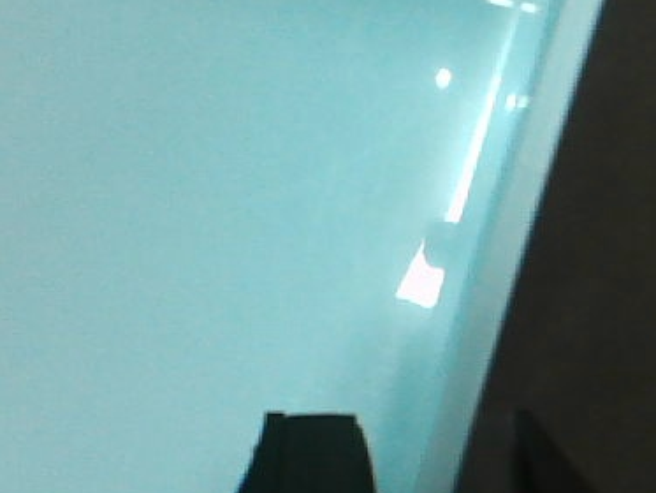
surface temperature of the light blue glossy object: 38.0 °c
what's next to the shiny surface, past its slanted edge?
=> a plain dark area is to the right of it.
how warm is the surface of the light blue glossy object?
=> its surface is at 38.0 °c.
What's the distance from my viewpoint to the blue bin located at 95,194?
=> 0.208 m
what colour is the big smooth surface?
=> pale blue, a bit turquoise
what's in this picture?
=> a close, blurry view of a smooth, shiny surface with a raised edge and some bright reflections, with dark gripper parts poking in at the bottom.
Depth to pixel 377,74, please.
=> 0.204 m
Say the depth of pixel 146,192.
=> 0.206 m
